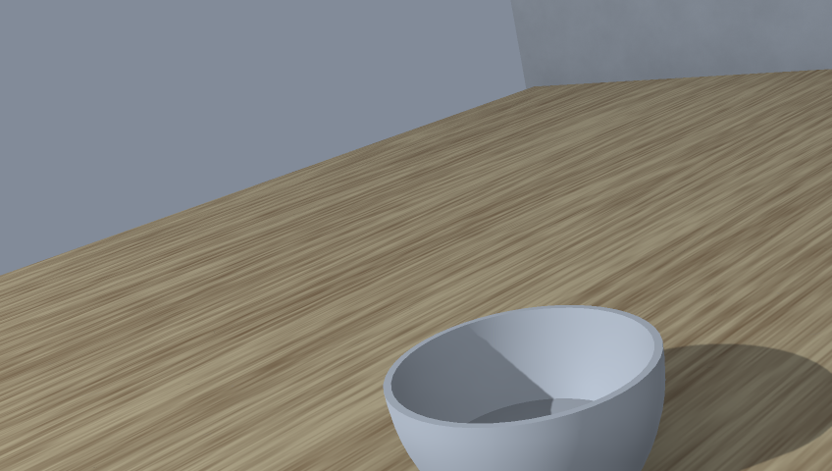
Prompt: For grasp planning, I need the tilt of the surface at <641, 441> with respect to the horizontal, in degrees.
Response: 74 degrees

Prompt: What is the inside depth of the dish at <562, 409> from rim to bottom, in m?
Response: 0.031 meters

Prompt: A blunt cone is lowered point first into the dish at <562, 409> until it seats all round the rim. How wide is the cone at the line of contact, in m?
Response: 0.081 meters

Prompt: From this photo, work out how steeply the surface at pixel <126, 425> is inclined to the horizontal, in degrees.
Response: 0 degrees

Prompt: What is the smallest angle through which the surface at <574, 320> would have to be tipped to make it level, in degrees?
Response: 87 degrees

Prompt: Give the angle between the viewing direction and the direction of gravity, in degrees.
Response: 75 degrees

